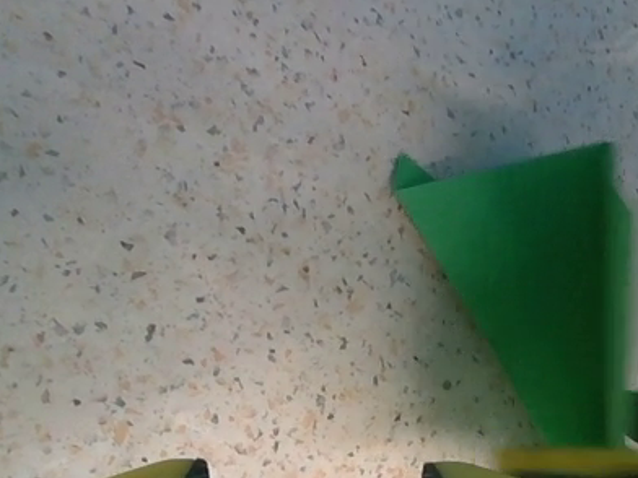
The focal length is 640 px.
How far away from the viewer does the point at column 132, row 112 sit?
About 0.153 m
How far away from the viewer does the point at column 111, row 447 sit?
About 0.147 m
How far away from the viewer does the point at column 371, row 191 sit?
About 0.194 m
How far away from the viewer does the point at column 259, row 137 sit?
About 0.173 m
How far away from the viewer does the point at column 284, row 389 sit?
About 0.175 m
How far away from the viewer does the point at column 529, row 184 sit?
About 0.204 m
